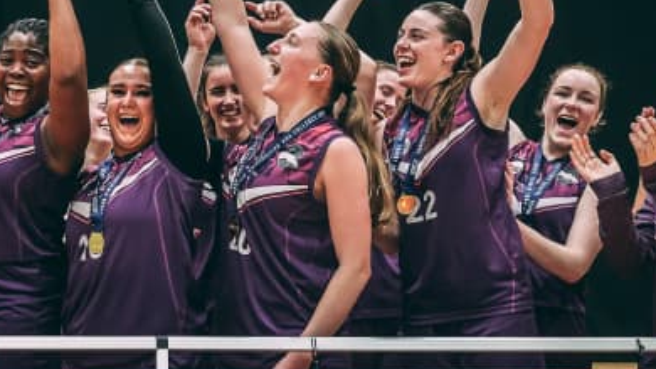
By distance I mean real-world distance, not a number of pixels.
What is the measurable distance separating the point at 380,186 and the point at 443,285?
409 millimetres

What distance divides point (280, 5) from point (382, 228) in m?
1.19

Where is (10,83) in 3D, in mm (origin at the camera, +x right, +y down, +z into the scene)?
(-1075, -348, 3858)

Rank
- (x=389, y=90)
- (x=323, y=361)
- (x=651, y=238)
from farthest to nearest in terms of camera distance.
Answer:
(x=389, y=90) > (x=651, y=238) > (x=323, y=361)

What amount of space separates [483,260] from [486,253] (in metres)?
0.02

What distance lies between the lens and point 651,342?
3.03 meters

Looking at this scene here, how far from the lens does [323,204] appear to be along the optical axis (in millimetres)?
3444

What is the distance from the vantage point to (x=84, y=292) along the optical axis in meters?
3.50

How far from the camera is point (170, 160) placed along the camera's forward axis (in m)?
3.65

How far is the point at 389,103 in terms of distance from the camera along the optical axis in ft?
17.9

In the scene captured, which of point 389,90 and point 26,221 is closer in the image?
point 26,221

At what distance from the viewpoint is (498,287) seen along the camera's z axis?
376 centimetres

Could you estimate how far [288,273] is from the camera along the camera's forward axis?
3452mm

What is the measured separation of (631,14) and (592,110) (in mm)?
7480

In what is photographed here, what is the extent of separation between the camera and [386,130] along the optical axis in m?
4.30

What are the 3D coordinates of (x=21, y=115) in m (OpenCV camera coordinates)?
(-1.04, -0.24, 3.85)

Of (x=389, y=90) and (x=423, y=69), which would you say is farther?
(x=389, y=90)

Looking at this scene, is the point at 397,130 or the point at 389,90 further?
the point at 389,90

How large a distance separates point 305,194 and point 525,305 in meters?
0.85

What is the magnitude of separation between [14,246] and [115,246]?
0.37m

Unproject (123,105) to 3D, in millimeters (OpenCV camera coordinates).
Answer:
(-655, -256, 3691)

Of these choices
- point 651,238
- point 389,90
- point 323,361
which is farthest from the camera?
point 389,90

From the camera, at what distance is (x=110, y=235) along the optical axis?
352 centimetres
